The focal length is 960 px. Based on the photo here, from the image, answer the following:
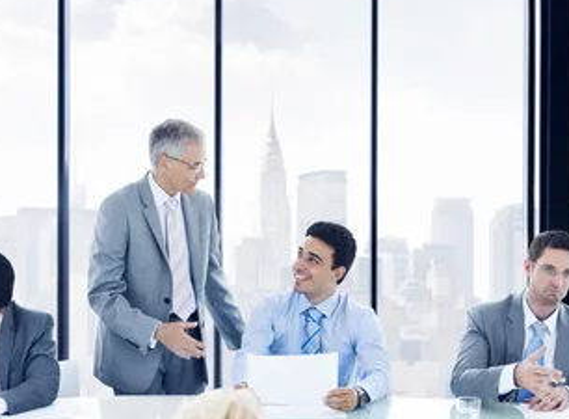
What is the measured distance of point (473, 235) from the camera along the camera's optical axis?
6317 millimetres

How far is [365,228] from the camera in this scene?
16.8 feet

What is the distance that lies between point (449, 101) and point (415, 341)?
177cm

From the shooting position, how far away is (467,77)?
6.60 m

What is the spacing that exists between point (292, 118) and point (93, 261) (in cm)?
230

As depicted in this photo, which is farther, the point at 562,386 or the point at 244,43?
the point at 244,43

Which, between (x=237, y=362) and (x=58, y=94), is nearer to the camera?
(x=237, y=362)

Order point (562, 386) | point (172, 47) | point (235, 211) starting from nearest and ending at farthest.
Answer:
point (562, 386) → point (235, 211) → point (172, 47)

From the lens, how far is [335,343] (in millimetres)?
3812

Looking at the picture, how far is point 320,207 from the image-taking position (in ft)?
18.0

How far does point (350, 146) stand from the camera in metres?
5.70

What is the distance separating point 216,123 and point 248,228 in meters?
0.64

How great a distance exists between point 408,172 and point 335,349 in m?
2.07

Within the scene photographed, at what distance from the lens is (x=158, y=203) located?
4.14 m

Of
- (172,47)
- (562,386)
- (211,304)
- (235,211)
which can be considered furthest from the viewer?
(172,47)

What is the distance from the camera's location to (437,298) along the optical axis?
6351 millimetres

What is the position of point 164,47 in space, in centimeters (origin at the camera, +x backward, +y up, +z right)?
(-628, 106, -79)

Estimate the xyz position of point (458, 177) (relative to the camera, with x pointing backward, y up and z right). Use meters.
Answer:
(-6.36, 0.21, 1.14)

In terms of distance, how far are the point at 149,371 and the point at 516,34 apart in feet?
8.93

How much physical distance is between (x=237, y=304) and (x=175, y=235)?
46 centimetres

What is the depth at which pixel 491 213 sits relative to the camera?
19.2 ft

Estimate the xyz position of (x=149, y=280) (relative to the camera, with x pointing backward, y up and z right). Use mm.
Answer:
(-4114, -305, -582)

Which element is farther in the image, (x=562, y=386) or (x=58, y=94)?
(x=58, y=94)
